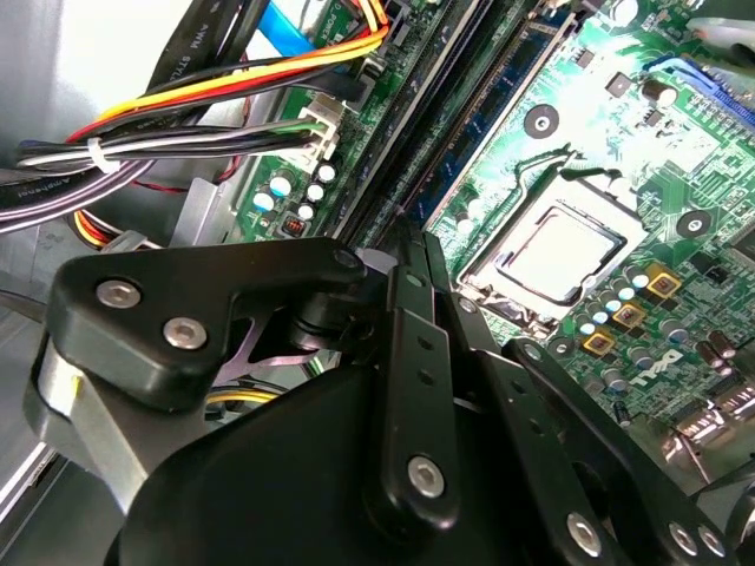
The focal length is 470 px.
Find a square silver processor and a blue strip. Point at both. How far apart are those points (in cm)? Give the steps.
Square silver processor: pixel (575, 229), depth ~ 17.8 cm
Blue strip: pixel (291, 44), depth ~ 11.9 cm
Gap in the image plane ~ 10.6 cm
Depth gap = 17.8 - 11.9 = 5.9 cm
Distance = sqrt(gap in the image plane**2 + depth gap**2) = sqrt(10.6**2 + 5.9**2) = 12.1 cm
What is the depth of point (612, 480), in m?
0.092
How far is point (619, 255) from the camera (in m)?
0.182
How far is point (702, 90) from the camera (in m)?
0.145
